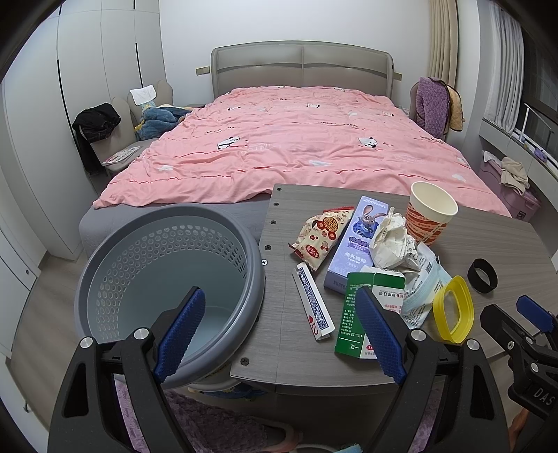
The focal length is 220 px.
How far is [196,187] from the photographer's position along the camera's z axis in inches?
22.97

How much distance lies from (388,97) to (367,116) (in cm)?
106.7

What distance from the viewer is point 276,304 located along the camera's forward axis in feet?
0.723

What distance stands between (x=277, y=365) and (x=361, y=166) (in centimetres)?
61.4

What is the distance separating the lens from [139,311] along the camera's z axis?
31.1cm

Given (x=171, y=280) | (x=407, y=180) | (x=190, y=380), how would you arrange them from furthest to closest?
(x=407, y=180) > (x=171, y=280) > (x=190, y=380)

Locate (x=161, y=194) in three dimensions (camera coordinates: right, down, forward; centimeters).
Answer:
(-36.9, -13.5, 58.6)

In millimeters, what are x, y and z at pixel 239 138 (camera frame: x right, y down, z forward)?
(-172, -417, 819)

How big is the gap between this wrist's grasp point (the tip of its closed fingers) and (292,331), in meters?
0.090

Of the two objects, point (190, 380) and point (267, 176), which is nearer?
point (190, 380)

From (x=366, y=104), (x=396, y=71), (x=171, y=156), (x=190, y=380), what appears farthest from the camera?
(x=396, y=71)

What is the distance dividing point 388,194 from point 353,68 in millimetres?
2073

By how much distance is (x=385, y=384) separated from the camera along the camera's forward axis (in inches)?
6.01

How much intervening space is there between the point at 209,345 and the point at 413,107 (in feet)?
6.354

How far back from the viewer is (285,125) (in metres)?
0.881

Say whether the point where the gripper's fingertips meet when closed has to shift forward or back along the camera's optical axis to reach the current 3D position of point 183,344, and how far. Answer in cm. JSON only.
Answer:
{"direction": "back", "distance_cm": 5.2}

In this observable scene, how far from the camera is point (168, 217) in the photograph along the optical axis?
1.024 feet

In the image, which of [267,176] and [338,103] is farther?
[338,103]

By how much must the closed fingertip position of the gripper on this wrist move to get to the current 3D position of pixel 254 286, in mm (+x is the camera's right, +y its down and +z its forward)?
(-25, 14, 78)

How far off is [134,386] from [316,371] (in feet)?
0.553

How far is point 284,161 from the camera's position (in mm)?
636

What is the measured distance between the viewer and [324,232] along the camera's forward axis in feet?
0.822

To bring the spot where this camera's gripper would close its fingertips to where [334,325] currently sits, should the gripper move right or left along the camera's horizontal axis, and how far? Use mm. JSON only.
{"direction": "right", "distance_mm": 55}

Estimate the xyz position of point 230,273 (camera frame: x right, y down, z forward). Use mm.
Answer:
(-83, 59, 349)

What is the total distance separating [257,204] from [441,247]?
0.430 meters

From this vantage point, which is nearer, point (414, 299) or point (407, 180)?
point (414, 299)

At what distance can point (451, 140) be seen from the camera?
1.671m
